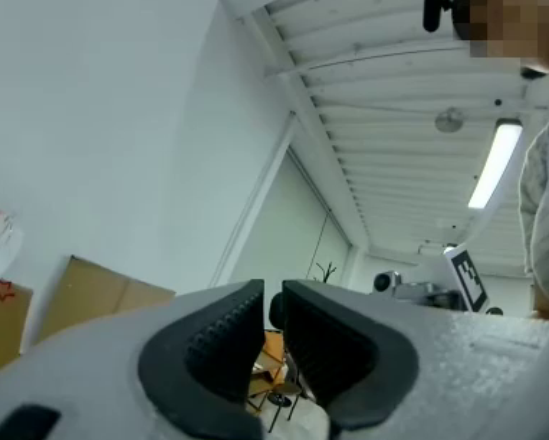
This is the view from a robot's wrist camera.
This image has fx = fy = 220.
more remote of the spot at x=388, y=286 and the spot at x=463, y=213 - the spot at x=463, y=213
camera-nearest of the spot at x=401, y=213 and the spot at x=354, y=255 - the spot at x=401, y=213
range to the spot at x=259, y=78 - 1.4 m
